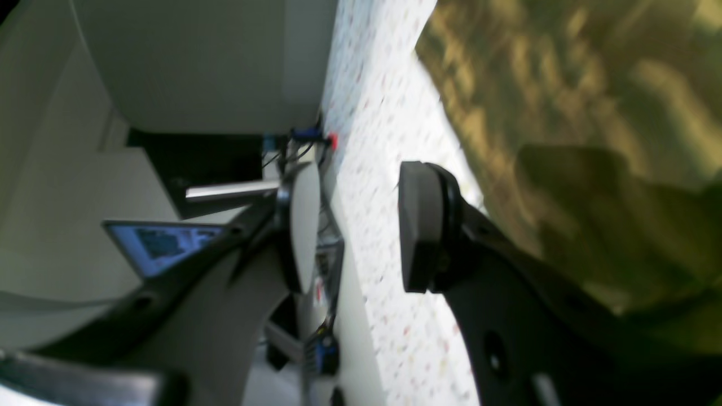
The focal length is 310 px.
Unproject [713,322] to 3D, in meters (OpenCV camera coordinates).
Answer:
(0.146, 0.049, 0.125)

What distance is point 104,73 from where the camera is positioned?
0.592 m

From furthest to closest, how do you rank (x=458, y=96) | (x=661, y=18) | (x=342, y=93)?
(x=342, y=93) > (x=458, y=96) > (x=661, y=18)

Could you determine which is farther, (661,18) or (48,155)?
(48,155)

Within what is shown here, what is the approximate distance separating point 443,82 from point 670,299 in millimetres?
247

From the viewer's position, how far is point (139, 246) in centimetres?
86.1

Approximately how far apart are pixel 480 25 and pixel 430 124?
0.110 meters

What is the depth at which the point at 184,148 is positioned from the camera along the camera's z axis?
1.115 m

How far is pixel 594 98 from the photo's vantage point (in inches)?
6.54

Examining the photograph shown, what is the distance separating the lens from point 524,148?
0.708 feet

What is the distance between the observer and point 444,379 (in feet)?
1.064

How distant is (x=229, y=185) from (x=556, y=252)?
1225 millimetres

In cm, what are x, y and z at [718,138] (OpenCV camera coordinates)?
(14.1, -2.7, 12.0)

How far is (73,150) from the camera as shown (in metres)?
1.627

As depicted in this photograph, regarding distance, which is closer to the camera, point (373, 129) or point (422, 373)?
point (422, 373)

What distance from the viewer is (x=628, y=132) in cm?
15.2

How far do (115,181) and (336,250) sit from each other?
1.593 metres

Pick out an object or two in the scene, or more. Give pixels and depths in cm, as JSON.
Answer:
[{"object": "lit screen", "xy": [159, 245], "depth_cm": 86.3}]
